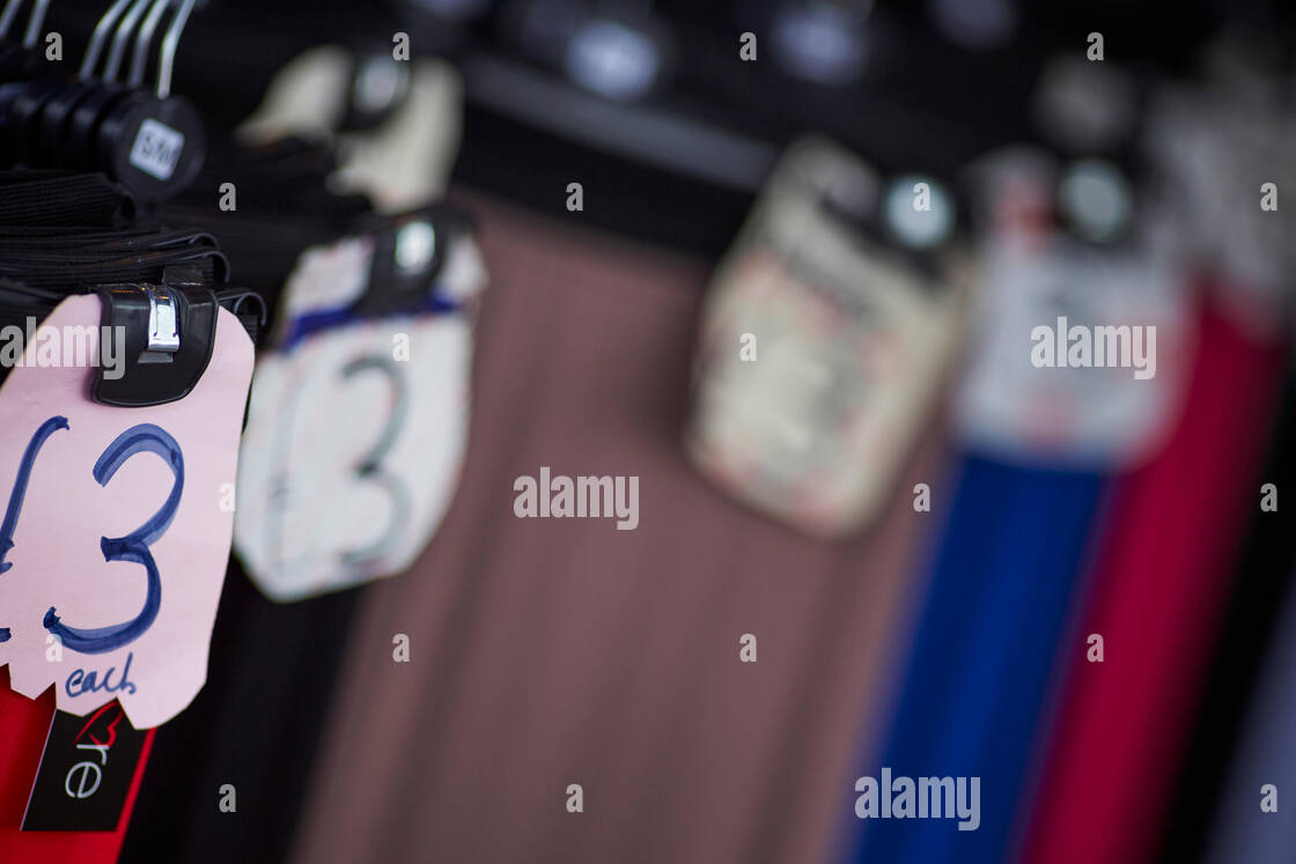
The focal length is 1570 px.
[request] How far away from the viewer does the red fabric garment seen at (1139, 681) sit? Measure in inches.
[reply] 29.0 in
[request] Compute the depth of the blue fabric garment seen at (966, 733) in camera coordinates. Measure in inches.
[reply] 27.9 in
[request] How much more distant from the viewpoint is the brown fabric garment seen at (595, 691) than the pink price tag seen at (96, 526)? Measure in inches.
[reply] 12.6 in
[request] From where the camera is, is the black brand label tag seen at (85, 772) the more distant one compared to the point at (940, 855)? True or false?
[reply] false
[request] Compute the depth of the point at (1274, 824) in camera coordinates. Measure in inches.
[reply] 30.6 in
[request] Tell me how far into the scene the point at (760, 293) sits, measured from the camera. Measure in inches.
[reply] 22.5 in
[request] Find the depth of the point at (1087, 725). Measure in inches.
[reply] 28.6 in
